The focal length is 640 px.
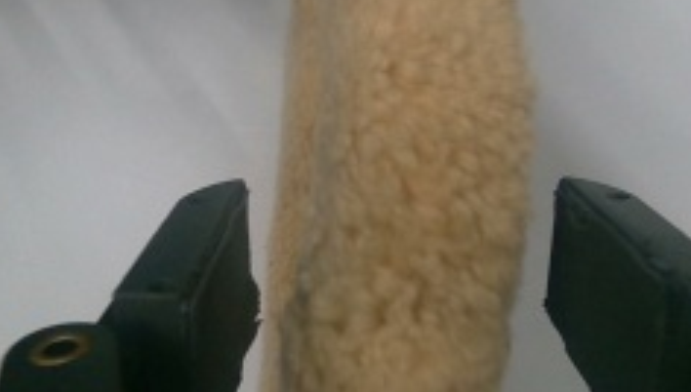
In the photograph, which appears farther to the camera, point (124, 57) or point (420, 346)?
point (124, 57)

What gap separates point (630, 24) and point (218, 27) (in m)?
0.15

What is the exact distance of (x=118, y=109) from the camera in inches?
9.12

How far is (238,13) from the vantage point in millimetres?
240

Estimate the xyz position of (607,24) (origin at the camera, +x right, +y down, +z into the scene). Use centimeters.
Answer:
(9.3, -6.1, 22.3)

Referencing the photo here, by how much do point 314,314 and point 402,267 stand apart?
1.2 cm

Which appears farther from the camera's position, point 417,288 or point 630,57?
point 630,57

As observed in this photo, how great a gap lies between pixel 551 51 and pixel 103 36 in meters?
0.17

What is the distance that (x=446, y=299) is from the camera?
78 mm

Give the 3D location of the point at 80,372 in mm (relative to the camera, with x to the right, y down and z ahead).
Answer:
(-26, 18, 63)

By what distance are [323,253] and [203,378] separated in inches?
0.81

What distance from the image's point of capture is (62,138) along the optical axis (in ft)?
0.76

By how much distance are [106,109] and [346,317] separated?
18.3 cm

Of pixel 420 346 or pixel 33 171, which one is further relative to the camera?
pixel 33 171

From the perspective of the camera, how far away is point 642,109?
0.21 meters

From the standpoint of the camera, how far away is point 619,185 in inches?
8.06

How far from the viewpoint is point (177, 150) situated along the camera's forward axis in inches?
8.82

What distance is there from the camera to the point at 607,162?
20.7 centimetres

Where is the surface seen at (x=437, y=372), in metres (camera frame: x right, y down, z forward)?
(0.011, 0.021, 0.077)

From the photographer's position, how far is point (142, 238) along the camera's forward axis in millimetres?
215
